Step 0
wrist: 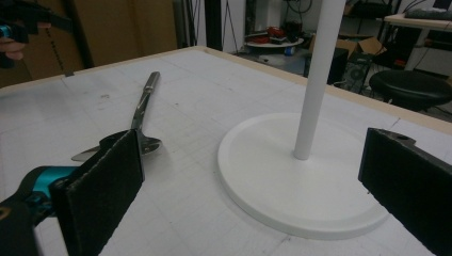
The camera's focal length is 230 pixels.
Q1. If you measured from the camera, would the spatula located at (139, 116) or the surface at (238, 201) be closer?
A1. That would be the surface at (238, 201).

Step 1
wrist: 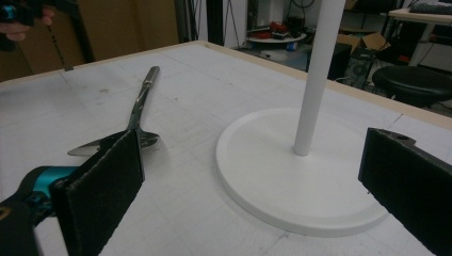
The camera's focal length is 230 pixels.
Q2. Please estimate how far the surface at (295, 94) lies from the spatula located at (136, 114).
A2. Looks like 11.2 inches.

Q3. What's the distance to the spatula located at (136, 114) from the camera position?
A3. Roughly 14.7 inches.

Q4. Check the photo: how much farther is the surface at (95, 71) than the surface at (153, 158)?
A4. 10.5 inches farther.

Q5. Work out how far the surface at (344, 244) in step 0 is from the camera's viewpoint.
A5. Maybe 7.9 inches.

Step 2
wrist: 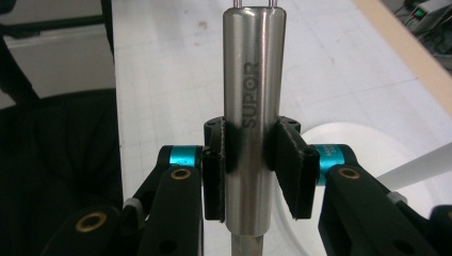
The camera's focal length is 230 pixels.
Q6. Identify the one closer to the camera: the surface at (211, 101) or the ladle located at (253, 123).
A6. The ladle located at (253, 123) is closer.

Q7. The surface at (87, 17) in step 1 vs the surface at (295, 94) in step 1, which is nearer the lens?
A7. The surface at (295, 94) in step 1 is closer to the camera.

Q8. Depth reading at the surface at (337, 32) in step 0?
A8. Somewhere near 8.1 inches.

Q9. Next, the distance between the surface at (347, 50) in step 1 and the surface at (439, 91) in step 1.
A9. It's about 33.2 inches.

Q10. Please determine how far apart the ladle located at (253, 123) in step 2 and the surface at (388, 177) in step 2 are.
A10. 8.8 inches

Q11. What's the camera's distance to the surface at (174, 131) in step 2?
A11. I'd estimate 13.3 inches.

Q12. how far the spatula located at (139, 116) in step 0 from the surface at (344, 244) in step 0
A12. The distance is about 13.0 inches.

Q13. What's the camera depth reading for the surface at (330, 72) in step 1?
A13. 64.9 inches or so.

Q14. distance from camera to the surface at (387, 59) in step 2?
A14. I'd estimate 16.7 inches.

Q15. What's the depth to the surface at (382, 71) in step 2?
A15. I'd say 16.1 inches.

